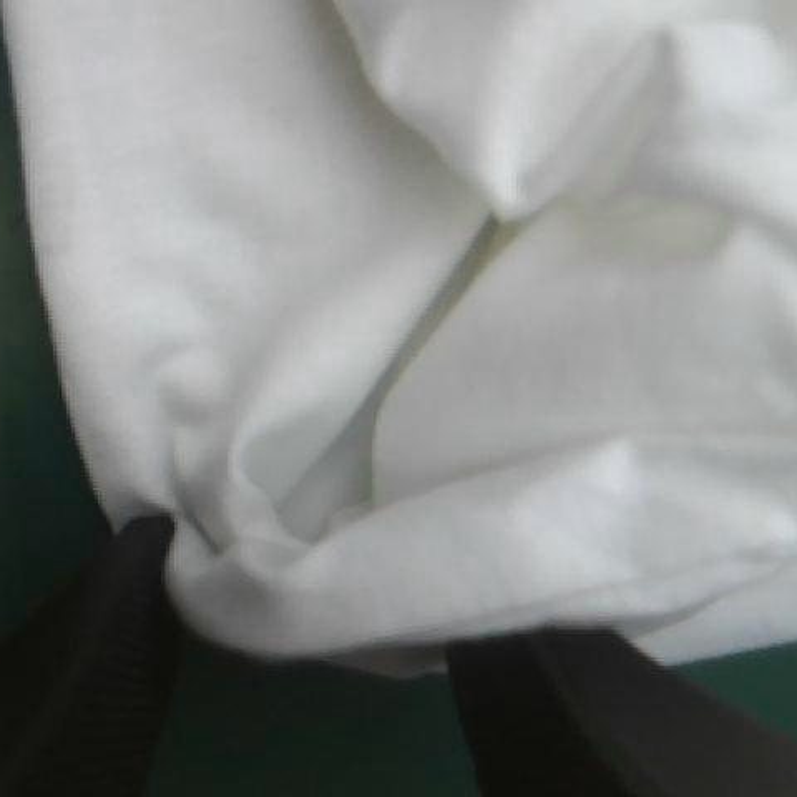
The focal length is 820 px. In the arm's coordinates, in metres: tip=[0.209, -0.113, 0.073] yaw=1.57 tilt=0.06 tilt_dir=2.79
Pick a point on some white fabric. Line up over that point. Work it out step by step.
White fabric: at (409, 440)
Going straight down, the gripper lands at: (322, 573)
Error right in the picture ≈ 0.012 m
Error up in the picture ≈ 0.023 m
Picture right, in the arm's axes = (cos(yaw), sin(yaw)) = (cos(1.57), sin(1.57)) = (0.001, 1.000)
Picture up, in the arm's axes = (-sin(yaw), cos(yaw)) = (-1.000, 0.001)
Move = error right · picture right + error up · picture up = 0.012 · (0.001, 1.000) + 0.023 · (-1.000, 0.001) = (-0.023, 0.012) m
Goal = tip + move = (0.209, -0.113) + (-0.023, 0.012) = (0.186, -0.101) m
Length of the move = √((-0.023)² + 0.012²) = 0.026 m
Lined up before moving (within 0.02 m)? 0.026 ≥ 0.02, so no
